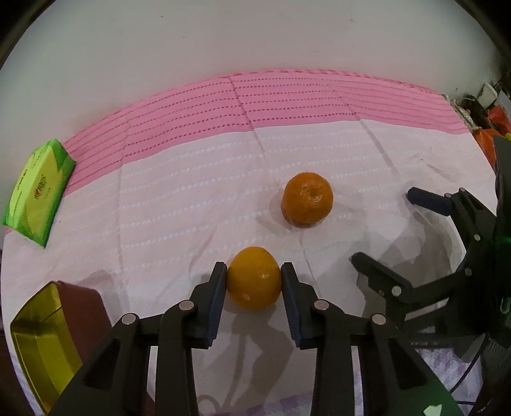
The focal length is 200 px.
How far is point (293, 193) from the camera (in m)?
0.14
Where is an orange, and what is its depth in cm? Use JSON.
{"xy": [254, 285], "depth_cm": 10.7}
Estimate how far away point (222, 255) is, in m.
0.14
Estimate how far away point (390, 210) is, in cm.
15.7
